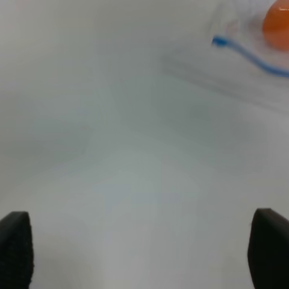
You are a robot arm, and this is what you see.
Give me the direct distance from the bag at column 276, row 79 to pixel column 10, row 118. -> approx. 33.6 cm
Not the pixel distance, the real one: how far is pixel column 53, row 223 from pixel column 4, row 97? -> approx. 15.1 cm
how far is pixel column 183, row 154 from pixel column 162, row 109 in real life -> approx. 6.2 cm
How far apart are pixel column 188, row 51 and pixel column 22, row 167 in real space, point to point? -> approx. 25.9 cm
